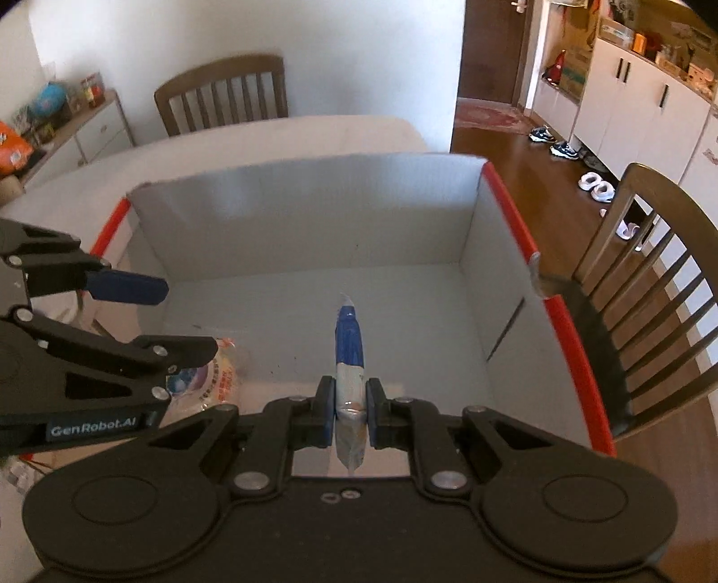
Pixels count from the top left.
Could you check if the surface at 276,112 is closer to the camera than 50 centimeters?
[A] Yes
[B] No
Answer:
B
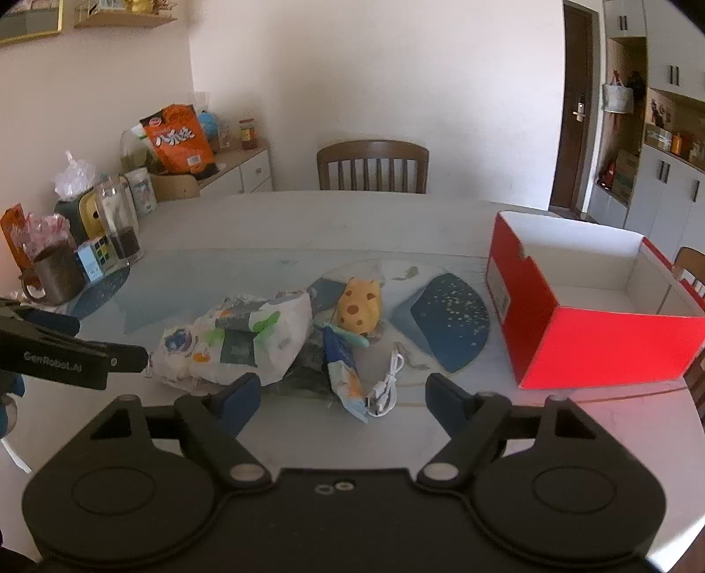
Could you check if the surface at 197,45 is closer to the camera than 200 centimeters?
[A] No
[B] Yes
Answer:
B
